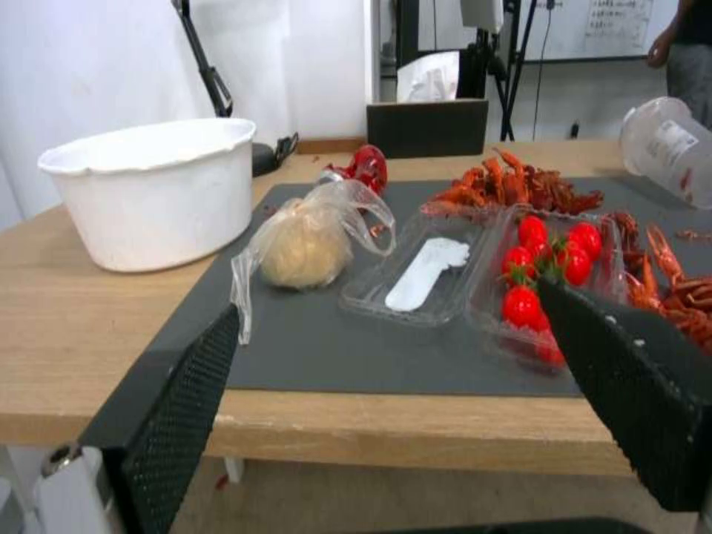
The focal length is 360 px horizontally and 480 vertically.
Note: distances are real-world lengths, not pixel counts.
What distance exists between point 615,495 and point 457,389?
46.25 inches

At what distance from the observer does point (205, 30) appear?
762mm

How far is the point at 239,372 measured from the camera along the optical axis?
258 millimetres

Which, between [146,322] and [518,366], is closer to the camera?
[518,366]

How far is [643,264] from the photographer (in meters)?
0.31

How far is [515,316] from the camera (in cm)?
25.8

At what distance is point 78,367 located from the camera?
0.28 metres

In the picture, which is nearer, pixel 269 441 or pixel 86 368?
pixel 269 441

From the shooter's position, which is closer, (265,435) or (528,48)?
(265,435)

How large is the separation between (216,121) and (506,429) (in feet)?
1.57

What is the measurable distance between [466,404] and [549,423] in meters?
0.05

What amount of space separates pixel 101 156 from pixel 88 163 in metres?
0.02

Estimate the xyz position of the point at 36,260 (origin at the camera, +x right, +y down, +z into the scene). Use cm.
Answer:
(-36.9, -1.2, 42.6)

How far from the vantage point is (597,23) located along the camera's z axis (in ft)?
7.27

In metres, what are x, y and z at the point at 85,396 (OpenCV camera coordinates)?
(-0.185, 0.064, 0.252)

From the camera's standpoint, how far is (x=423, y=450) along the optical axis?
214 millimetres

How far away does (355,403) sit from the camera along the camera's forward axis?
23.2 cm

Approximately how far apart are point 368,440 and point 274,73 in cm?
70.6

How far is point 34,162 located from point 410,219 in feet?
3.17

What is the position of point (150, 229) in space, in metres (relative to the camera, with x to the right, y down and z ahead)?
(-0.200, -0.033, 0.361)

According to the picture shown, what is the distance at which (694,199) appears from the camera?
17.49 inches

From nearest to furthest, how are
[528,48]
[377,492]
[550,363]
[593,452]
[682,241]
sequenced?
[593,452], [550,363], [682,241], [377,492], [528,48]

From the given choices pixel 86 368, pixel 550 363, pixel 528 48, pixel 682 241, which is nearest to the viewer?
pixel 550 363
